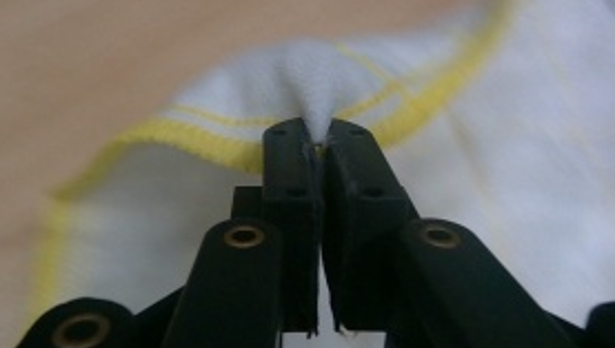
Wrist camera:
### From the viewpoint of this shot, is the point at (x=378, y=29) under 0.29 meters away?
Yes

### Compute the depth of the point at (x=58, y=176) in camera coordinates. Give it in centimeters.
16.2

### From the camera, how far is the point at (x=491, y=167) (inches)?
6.6

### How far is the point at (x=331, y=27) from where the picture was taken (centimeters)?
20.2

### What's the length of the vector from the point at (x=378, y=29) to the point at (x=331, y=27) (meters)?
0.020

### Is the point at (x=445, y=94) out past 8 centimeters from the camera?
Yes

